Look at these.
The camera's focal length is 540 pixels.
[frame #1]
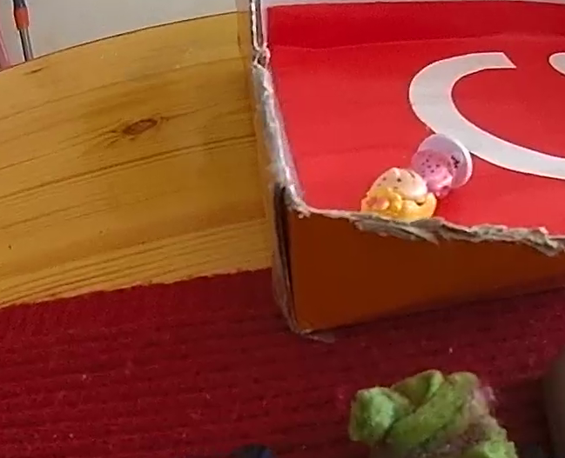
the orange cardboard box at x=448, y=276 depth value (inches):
5.0
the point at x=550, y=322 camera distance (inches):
5.5
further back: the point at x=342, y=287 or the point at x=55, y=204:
point at x=55, y=204
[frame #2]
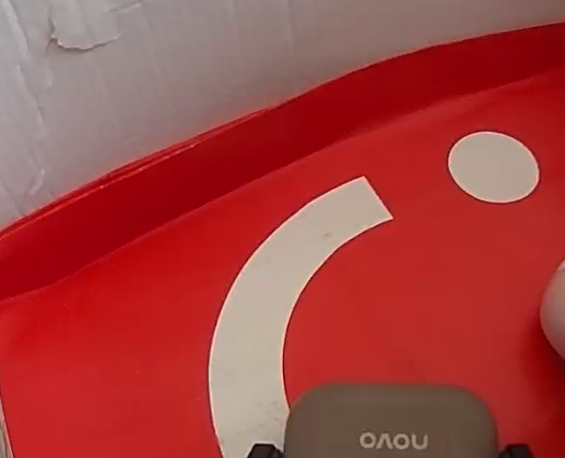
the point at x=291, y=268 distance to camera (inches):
6.1
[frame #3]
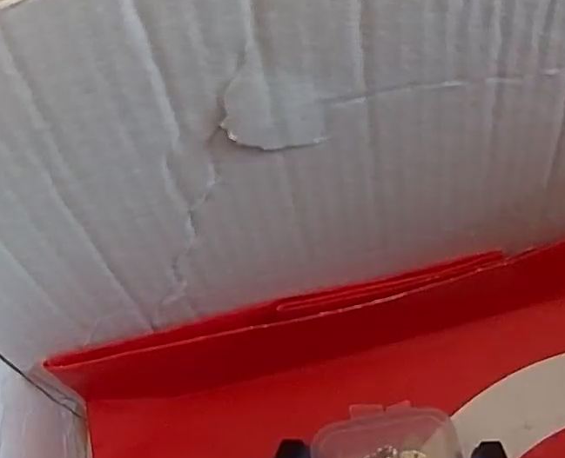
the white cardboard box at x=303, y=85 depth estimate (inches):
3.3
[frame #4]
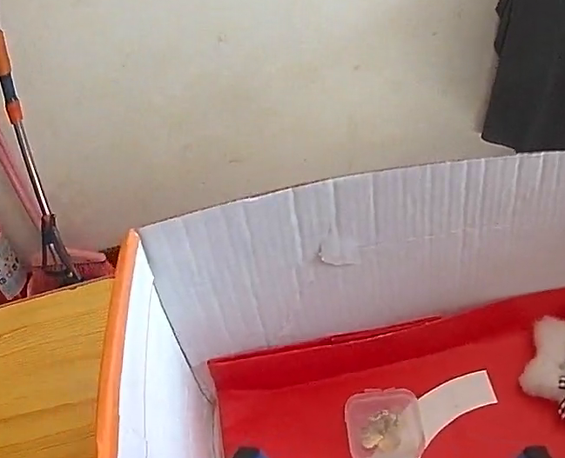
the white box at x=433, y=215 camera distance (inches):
8.5
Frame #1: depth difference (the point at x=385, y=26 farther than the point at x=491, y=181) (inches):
3.8
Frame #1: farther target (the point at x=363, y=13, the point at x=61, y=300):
point at x=363, y=13
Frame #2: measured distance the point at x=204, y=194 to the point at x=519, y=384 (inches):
4.4
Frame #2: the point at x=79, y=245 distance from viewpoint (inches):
6.3
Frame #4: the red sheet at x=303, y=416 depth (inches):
9.5
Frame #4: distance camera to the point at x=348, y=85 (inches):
48.6
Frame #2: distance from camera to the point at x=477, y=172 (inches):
6.7
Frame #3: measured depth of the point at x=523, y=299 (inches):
5.0
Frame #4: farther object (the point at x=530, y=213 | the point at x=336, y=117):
point at x=336, y=117
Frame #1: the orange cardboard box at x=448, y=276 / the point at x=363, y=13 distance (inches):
8.0
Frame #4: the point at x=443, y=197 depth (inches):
8.3
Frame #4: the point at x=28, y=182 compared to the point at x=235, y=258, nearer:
point at x=235, y=258
